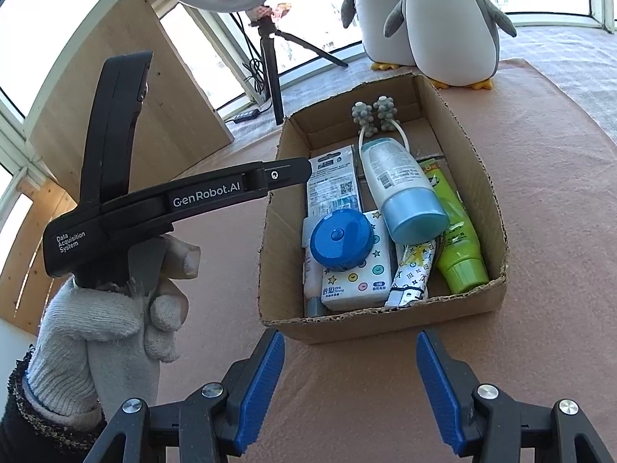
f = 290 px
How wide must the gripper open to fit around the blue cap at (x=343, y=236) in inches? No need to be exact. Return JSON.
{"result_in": 2}
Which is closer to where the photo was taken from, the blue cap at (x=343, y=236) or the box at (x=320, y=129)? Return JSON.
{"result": "blue cap"}
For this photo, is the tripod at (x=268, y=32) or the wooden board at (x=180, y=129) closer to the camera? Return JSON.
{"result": "tripod"}
